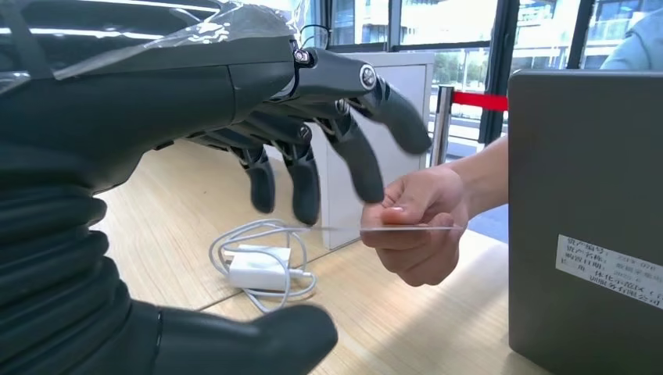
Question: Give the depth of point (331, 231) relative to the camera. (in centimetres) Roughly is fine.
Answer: approximately 44 cm

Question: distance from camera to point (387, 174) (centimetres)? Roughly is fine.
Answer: approximately 48 cm

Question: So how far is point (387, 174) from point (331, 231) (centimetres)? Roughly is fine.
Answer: approximately 11 cm

